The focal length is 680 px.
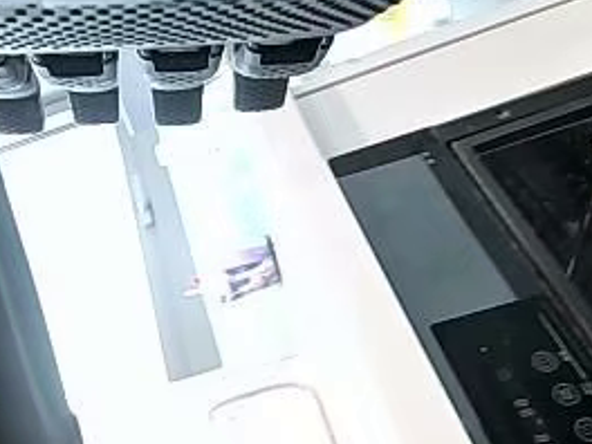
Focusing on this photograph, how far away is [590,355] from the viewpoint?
0.51 metres

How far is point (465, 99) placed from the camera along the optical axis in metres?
0.67

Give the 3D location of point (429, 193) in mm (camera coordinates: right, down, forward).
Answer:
(107, -23, 596)

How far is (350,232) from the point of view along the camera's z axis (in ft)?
1.76

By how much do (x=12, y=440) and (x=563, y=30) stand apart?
29.32 inches

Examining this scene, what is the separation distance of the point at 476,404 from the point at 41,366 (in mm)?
452

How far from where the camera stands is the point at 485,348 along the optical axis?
1.668 feet

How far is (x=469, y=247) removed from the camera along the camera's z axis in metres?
0.56

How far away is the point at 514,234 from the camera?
574 millimetres

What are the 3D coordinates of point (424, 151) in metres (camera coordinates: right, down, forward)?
(0.109, -0.061, 0.627)

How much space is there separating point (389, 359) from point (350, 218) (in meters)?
0.12

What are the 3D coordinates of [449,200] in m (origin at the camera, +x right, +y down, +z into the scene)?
(0.122, -0.017, 0.594)

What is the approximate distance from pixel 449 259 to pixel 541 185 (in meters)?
0.11

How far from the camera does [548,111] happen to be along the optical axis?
0.66 metres

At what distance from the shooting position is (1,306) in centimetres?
5.7

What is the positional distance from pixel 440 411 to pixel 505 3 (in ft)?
1.52

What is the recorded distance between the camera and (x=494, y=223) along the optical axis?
22.91 inches
